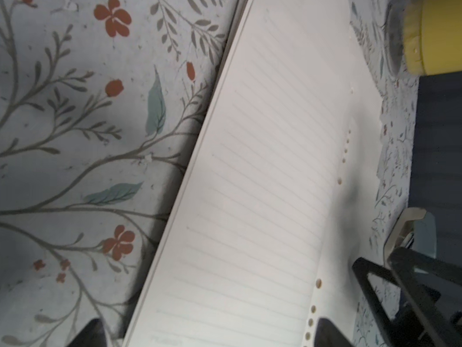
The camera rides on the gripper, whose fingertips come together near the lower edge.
Is the notebook at column 262, row 198 on the gripper's right or left side? Tell me briefly.
Answer:
Right, as far as I can tell.
How much more must the gripper move forward for its fingers to be level with the notebook at column 262, row 198 (mm)? No need to be exact. Tell me briefly.
Answer:
101 millimetres.
